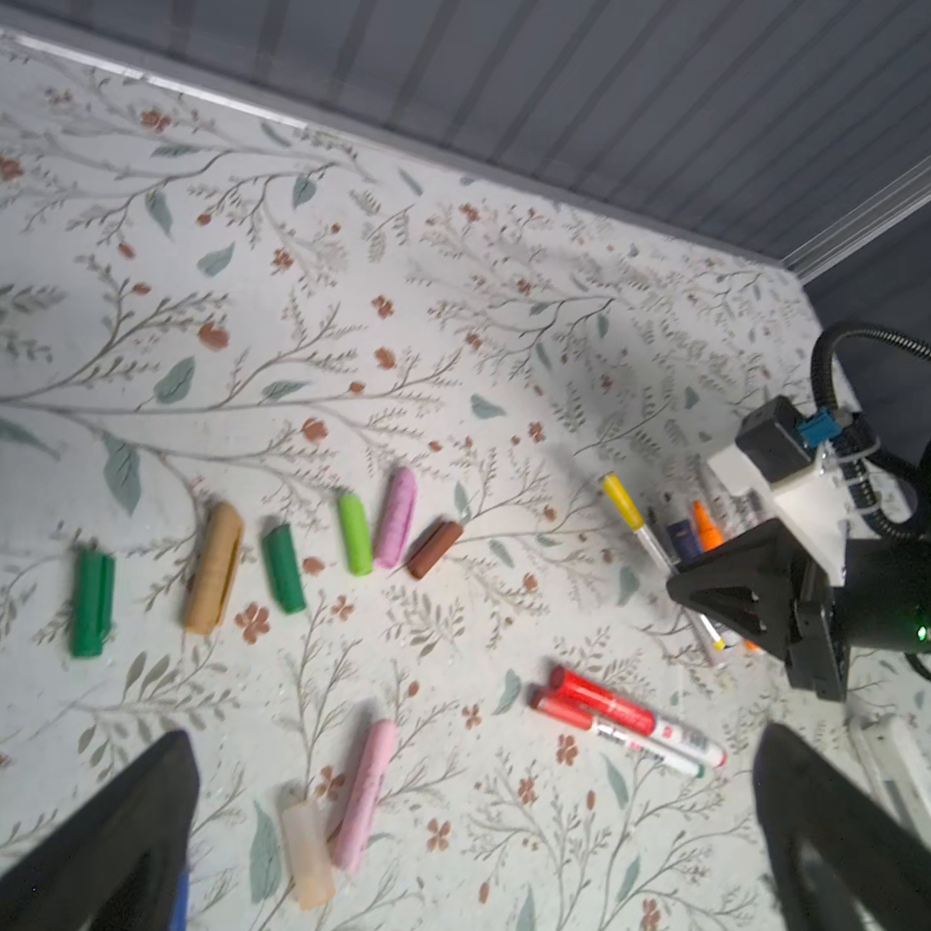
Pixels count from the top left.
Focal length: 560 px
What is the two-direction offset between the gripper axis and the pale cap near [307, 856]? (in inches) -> Move the gripper 2.7 in to the left and 6.7 in down.
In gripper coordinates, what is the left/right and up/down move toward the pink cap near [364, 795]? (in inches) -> To line the gripper up with the pink cap near [364, 795] in its own frame, it should move 1.9 in to the left and 6.4 in down.
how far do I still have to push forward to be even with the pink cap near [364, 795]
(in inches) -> It's 4.0 in.
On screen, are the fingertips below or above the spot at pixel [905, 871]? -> In the image, the fingertips are above the spot at pixel [905, 871].
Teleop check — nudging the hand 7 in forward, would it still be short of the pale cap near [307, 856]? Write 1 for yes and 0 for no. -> 0
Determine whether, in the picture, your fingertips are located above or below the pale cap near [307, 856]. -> The fingertips appear above the pale cap near [307, 856] in the picture.
